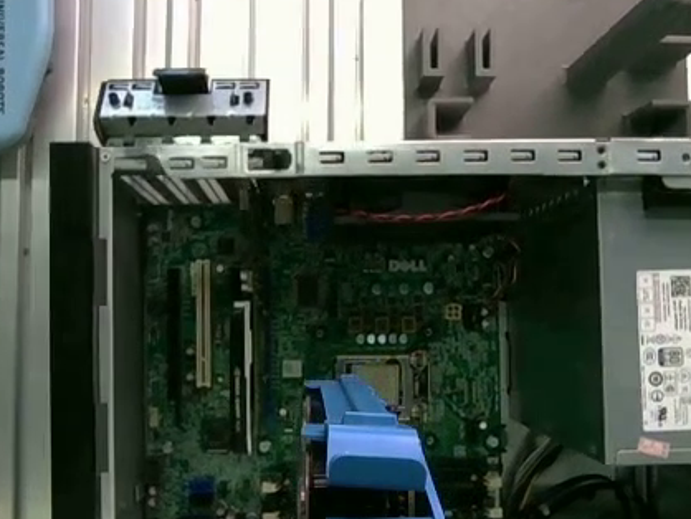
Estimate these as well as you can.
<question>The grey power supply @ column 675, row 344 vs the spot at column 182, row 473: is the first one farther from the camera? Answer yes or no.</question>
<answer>no</answer>
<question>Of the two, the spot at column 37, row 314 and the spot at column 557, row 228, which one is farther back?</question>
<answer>the spot at column 37, row 314</answer>
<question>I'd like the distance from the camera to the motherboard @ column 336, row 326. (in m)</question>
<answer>0.447 m</answer>
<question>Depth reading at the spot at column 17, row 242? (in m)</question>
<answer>0.459 m</answer>
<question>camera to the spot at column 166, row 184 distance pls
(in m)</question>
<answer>0.377 m</answer>
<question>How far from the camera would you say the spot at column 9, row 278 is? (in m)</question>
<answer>0.456 m</answer>
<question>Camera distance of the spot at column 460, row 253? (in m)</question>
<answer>0.459 m</answer>
